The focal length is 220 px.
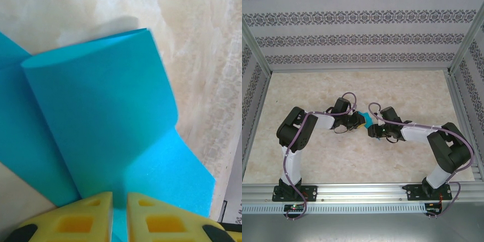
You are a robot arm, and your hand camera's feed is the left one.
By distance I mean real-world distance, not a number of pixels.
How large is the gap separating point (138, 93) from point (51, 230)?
2.28 inches

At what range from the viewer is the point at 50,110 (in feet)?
0.207

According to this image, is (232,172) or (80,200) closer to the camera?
(80,200)

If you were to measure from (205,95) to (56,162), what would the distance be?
0.539ft

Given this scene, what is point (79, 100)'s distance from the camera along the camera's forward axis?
0.069 m

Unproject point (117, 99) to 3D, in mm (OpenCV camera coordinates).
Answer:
(-1, -8, 81)

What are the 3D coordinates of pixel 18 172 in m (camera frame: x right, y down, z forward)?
(-0.029, 0.014, 0.061)

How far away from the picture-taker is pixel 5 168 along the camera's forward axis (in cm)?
5.8

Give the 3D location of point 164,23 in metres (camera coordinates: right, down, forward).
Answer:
(0.021, -0.048, 0.107)

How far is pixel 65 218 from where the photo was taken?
0.228 feet

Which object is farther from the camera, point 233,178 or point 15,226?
point 233,178

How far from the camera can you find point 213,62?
7.57 inches

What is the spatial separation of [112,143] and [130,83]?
0.024m

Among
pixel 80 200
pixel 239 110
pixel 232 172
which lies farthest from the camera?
pixel 232 172

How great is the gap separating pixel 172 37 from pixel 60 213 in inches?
3.98

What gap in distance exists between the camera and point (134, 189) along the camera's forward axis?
100 millimetres

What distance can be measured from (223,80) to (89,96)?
211 millimetres

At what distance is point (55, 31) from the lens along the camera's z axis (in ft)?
0.197

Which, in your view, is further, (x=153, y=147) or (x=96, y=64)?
(x=153, y=147)

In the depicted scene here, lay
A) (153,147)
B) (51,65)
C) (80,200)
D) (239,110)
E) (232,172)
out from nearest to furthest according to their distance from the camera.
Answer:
1. (51,65)
2. (80,200)
3. (153,147)
4. (239,110)
5. (232,172)

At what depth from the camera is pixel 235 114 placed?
0.374m

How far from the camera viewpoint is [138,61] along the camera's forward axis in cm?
8.6
